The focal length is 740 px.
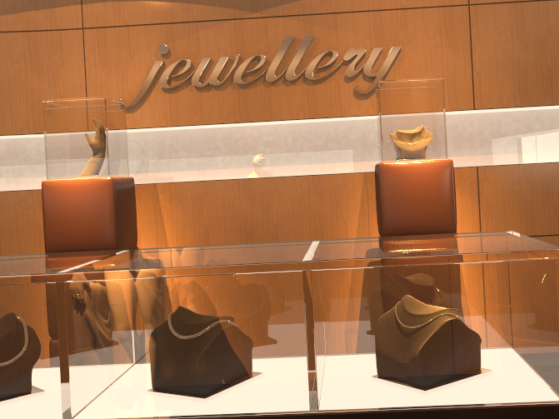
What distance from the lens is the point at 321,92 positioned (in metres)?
5.26

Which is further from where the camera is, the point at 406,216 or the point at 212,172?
the point at 212,172

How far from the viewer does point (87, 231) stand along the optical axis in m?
4.62

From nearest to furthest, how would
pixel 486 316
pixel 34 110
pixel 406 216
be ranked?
pixel 486 316
pixel 406 216
pixel 34 110

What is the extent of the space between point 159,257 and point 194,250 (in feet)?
0.63

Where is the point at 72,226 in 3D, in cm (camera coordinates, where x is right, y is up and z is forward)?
(-127, -10, 462)

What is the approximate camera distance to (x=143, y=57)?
17.6 ft

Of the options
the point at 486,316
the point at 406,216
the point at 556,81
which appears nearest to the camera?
the point at 486,316

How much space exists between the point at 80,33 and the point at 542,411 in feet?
14.9

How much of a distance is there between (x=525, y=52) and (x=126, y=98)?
288cm

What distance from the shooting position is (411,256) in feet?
5.88

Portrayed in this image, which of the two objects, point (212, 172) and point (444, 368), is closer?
point (444, 368)

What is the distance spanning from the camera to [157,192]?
17.7ft

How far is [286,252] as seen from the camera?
2047 millimetres

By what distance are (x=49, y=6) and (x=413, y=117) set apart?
2.82 meters

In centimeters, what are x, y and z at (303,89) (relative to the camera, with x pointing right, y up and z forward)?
(17, 86, 527)

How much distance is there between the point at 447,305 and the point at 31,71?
14.5 feet

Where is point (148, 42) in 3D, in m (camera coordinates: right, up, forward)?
(-0.94, 1.21, 5.36)

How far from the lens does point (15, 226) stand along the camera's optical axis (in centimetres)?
546

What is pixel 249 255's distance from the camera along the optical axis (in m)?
2.04

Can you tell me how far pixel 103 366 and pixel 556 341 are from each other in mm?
1112

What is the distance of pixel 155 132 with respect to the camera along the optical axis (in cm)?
539
